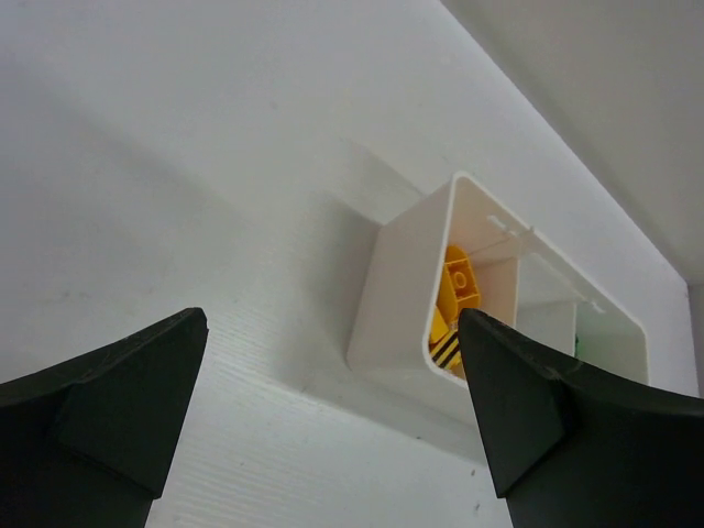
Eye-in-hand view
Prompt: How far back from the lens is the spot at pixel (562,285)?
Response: 37.7 cm

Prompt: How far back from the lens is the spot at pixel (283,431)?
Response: 26.9 cm

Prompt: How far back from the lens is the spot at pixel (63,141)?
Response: 23.2 cm

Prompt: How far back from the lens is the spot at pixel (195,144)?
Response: 27.8 cm

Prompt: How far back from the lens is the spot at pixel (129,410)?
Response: 9.7 cm

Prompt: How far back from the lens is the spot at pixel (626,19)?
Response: 49.3 cm

